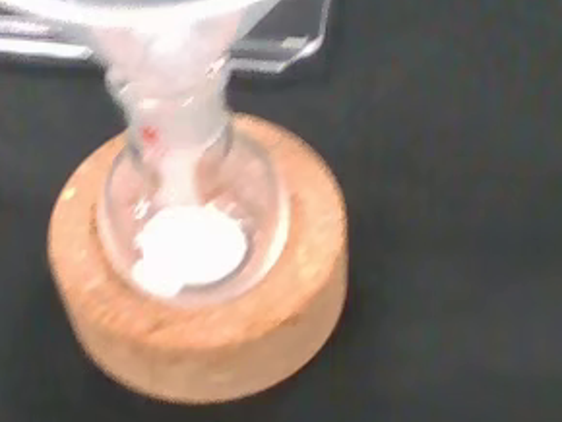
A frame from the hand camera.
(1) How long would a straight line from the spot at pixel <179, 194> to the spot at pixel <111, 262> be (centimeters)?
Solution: The spot at pixel <179, 194> and the spot at pixel <111, 262> sit about 2.9 centimeters from each other.
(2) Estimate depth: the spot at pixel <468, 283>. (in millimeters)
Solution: Along the camera's viewing axis, the spot at pixel <468, 283> is 332 millimeters out.
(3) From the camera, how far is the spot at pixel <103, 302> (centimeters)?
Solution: From the viewpoint of this photo, the spot at pixel <103, 302> is 29.7 centimeters away.
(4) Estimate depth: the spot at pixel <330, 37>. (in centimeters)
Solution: Along the camera's viewing axis, the spot at pixel <330, 37> is 38.9 centimeters out.
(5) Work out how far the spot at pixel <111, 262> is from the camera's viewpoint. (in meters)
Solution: The depth of the spot at pixel <111, 262> is 0.302 meters.
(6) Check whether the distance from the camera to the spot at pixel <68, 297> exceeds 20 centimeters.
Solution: yes
